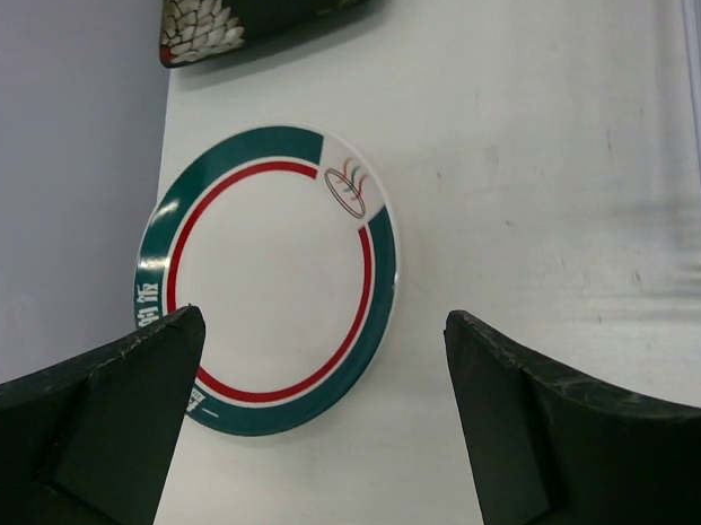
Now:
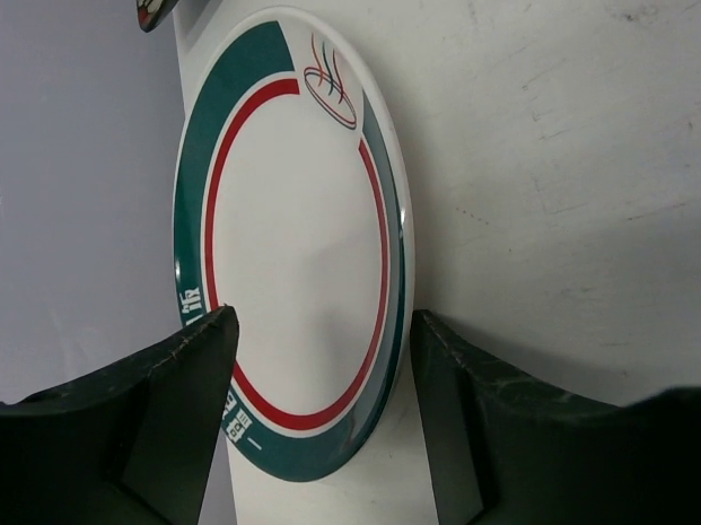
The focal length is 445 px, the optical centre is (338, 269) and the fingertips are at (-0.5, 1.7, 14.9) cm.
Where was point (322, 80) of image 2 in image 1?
[342, 181]
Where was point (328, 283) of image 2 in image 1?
[303, 307]
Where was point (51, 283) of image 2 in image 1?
[2, 247]
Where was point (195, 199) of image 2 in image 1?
[176, 214]
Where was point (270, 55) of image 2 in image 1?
[301, 148]
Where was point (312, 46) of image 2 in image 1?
[345, 162]
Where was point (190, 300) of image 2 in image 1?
[146, 293]
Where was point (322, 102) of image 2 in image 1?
[335, 192]
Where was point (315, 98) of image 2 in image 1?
[329, 188]
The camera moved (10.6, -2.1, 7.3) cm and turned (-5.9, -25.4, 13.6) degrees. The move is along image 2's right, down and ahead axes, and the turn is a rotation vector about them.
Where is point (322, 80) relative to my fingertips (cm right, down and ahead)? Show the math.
In image 1: (342, 181)
Lens distortion: small
Without the rotation = (342, 181) rotated by (5.9, 25.4, -13.6) degrees = (524, 97)
Shift in x = 524 - 322 = 202 px
Pixels from centre = 524 - 338 = 186 px
Depth = (focal length × move right - pixels from centre × move ahead) / shift = (445 × 10.6 - 186 × 7.3) / 202 = (4717 - 1357.8) / 202 = 3359.2 / 202 = 16.6 cm
Right of the camera = (x - centre x) × depth / focal length = (322 - 338) × 16.6 / 445 = -0.6 cm
Down from the camera = (y - centre y) × depth / focal length = (80 - 269) × 16.6 / 445 = -7.1 cm
Offset = (right, down, depth) - fingertips = (-0.6, -7.1, 16.6) - (-0.5, 1.7, 14.9) = (-0.1, -8.8, 1.7) cm
Would the fingertips close on that exact spot? no
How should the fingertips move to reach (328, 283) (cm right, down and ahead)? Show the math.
In image 1: (303, 307)
Lens distortion: small
Without the rotation = (303, 307) rotated by (5.9, 25.4, -13.6) degrees = (511, 245)
Shift in x = 511 - 328 = 183 px
Pixels from centre = 511 - 338 = 173 px
Depth = (focal length × move right - pixels from centre × move ahead) / shift = (445 × 10.6 - 173 × 7.3) / 183 = (4717 - 1262.9) / 183 = 3454.1 / 183 = 18.9 cm
Right of the camera = (x - centre x) × depth / focal length = (328 - 338) × 18.9 / 445 = -0.4 cm
Down from the camera = (y - centre y) × depth / focal length = (283 - 269) × 18.9 / 445 = 0.6 cm
Offset = (right, down, depth) - fingertips = (-0.4, 0.6, 18.9) - (-0.5, 1.7, 14.9) = (0.1, -1.1, 4.0) cm
Would the fingertips close on that exact spot? no
